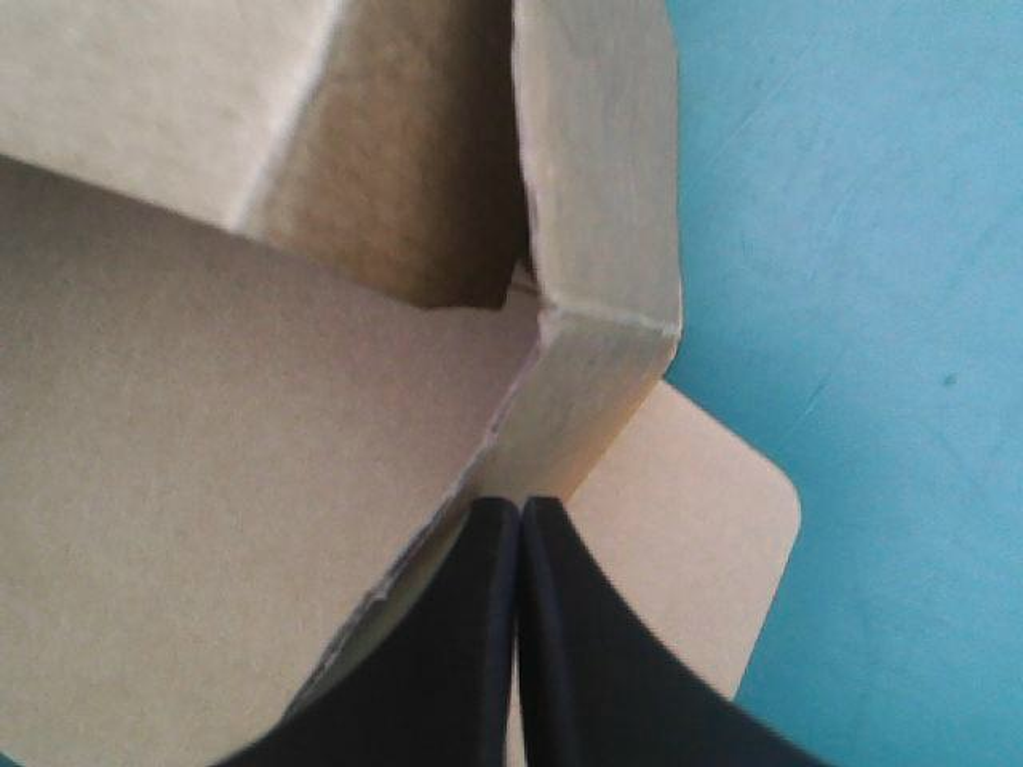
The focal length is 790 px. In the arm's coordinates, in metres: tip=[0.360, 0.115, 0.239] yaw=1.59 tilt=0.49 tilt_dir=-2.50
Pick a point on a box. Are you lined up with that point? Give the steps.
Box: pixel (192, 481)
Where the gripper would land: (646, 457)
Gap right in the image ≈ -0.184 m
Gap up in the image ≈ -0.019 m
Image right, in the arm's axes = (cos(yaw), sin(yaw)) = (cos(1.59), sin(1.59)) = (-0.019, 1.000)
Image up, in the arm's axes = (-sin(yaw), cos(yaw)) = (-1.000, -0.019)
Move = gap right × image right + gap up × image up = -0.184 × (-0.019, 1.000) + (-0.019) × (-1.000, -0.019) = (0.022, -0.184) m
New position = tip + move = (0.360, 0.115) + (0.022, -0.184) = (0.382, -0.069) m
Distance to move = √(0.022² + (-0.184)²) = 0.185 m
Lined up (within 0.02 m)? 0.185 ≥ 0.02, so no
